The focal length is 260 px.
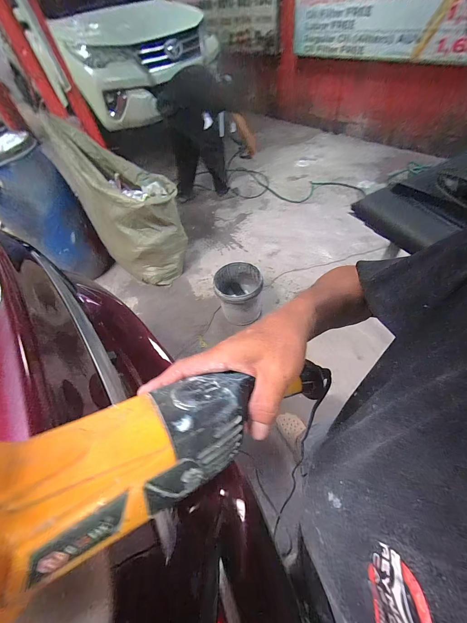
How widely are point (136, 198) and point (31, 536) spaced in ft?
5.834

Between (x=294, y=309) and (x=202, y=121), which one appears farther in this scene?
(x=202, y=121)

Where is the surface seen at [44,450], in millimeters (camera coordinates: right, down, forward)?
(-118, 87, 160)

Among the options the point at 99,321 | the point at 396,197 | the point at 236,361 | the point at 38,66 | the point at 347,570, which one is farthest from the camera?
the point at 38,66

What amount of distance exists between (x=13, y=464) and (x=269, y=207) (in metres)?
2.622

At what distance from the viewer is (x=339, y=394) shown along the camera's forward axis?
1.377 m

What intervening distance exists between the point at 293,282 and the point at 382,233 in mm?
759

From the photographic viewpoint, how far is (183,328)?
167.8 cm

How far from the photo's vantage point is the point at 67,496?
0.145 meters

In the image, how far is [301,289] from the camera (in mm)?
1805

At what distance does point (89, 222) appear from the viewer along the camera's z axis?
5.297ft

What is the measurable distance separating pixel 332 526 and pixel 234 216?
2.436 meters

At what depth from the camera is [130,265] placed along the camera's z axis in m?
1.823

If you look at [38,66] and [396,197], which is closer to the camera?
[396,197]

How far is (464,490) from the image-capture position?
0.526 feet

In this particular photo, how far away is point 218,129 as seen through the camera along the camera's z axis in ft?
7.387

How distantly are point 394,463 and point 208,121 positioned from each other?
97.12 inches

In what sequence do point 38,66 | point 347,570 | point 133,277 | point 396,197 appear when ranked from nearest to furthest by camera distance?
point 347,570 < point 396,197 < point 38,66 < point 133,277

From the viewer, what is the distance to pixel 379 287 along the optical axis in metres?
0.320

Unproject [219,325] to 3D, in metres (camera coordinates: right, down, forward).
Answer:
(-0.096, 0.093, 1.717)

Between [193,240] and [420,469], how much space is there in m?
2.192

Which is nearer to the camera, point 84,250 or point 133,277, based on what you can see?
point 84,250

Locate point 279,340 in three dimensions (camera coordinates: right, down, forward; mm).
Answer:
(41, 26, 225)
